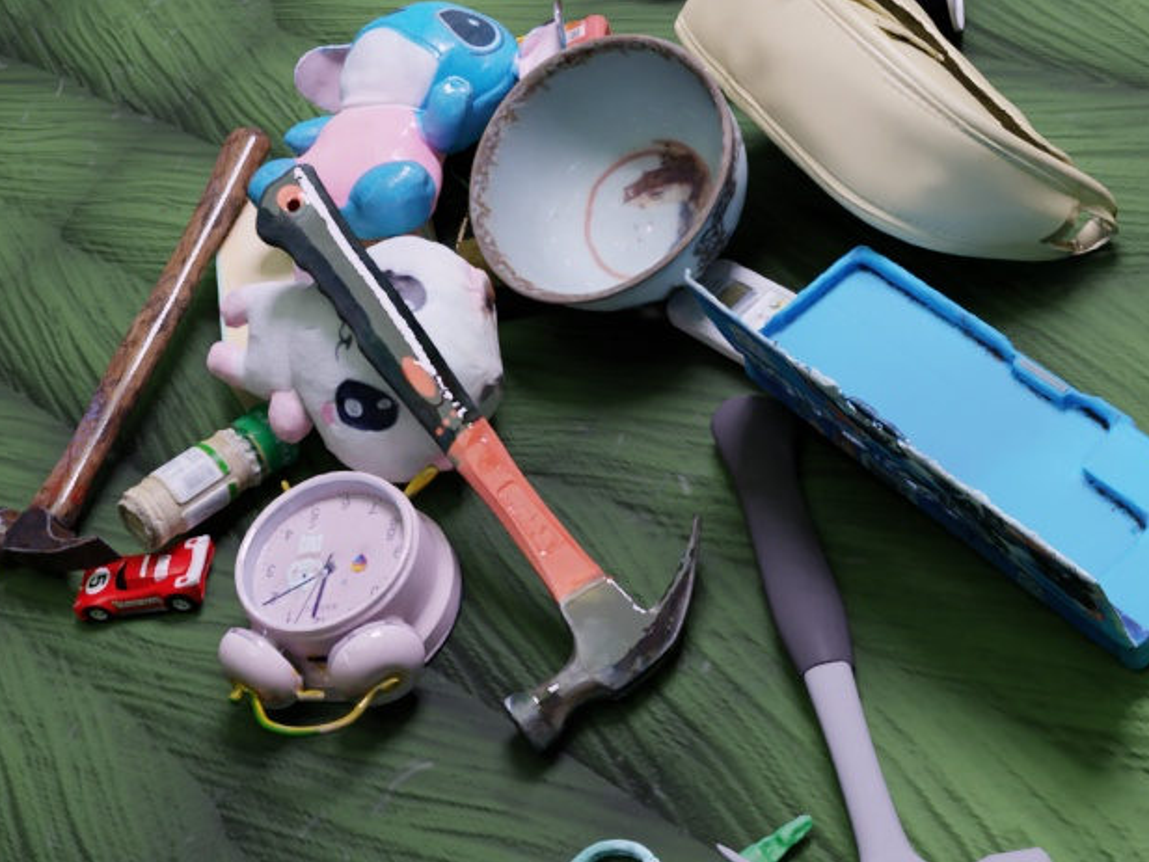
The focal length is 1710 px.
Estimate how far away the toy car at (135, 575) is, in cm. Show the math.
Opposite edges: (74, 608), (210, 568)
Real size ~ 8.2 cm
Size in the image = sqrt((210 - 74)**2 + (608 - 568)**2) = 142 px
Distance from the camera = focal length * real size / size in the image = 1710 * 8.2 / 142 = 98.7 cm
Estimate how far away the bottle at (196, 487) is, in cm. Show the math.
Opposite edges: (127, 531), (273, 430)
Real size ~ 10.3 cm
Size in the image = sqrt((273 - 127)**2 + (531 - 430)**2) = 178 px
Distance from the camera = focal length * real size / size in the image = 1710 * 10.3 / 178 = 98.9 cm
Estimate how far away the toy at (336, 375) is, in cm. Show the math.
Opposite edges: (208, 359), (502, 359)
Real size ~ 16.8 cm
Size in the image = 502 - 208 = 294 px
Distance from the camera = focal length * real size / size in the image = 1710 * 16.8 / 294 = 97.7 cm
